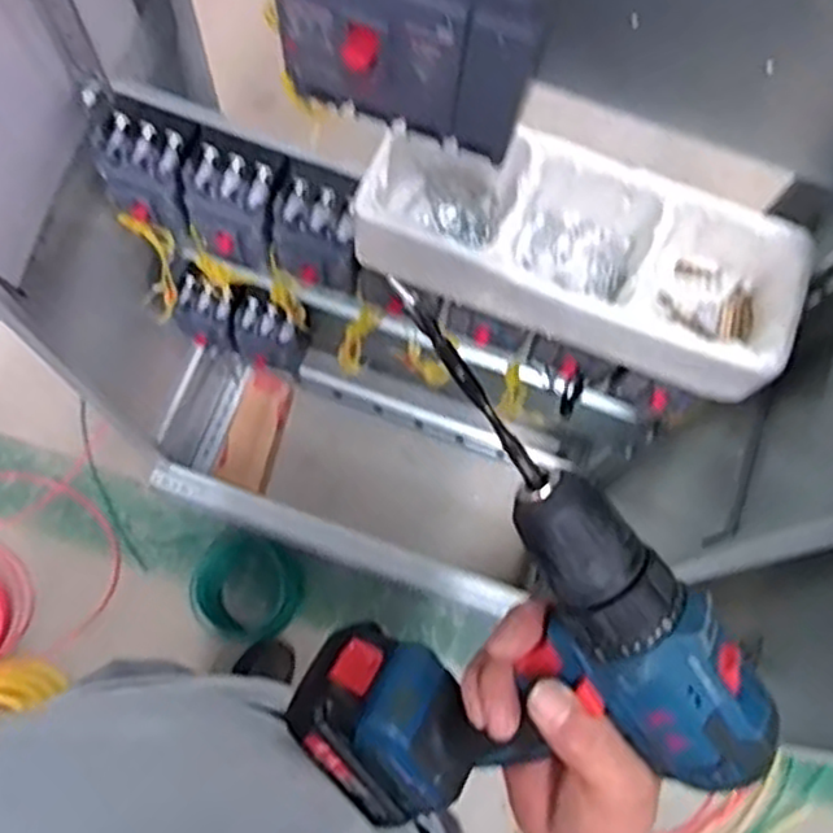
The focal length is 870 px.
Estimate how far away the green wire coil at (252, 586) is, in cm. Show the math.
Edges: (199, 561), (295, 616)
Actual size: about 19.9 cm
Apparent size = sqrt((295 - 199)^2 + (616 - 561)^2) = 111 px
Distance = focal length * actual size / apparent size = 870 * 19.9 / 111 = 156.0 cm
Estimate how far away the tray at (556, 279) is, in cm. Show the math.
Edges: (363, 171), (798, 329)
Actual size: about 37.0 cm
Apparent size = sqrt((798 - 363)^2 + (329 - 171)^2) = 463 px
Distance = focal length * actual size / apparent size = 870 * 37.0 / 463 = 69.5 cm
